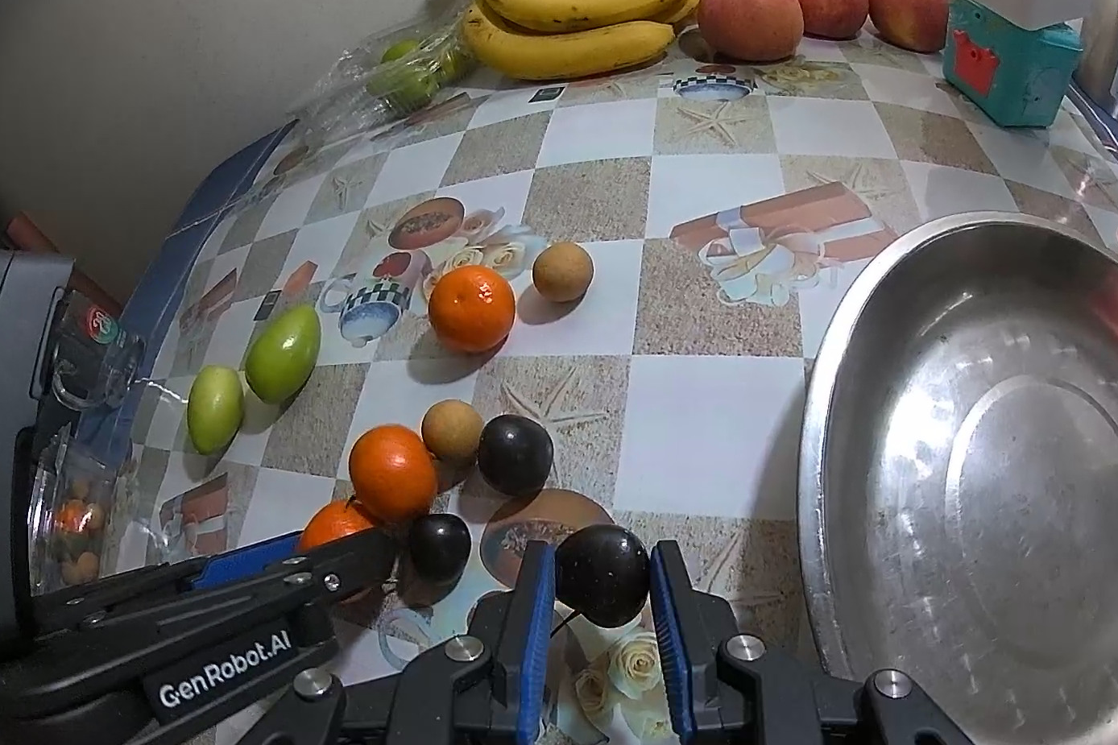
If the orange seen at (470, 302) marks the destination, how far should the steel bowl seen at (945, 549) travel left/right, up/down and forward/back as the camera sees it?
Left by 167 millimeters; up by 91 millimeters; forward by 53 millimeters
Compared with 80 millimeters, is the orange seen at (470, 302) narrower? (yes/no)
Yes
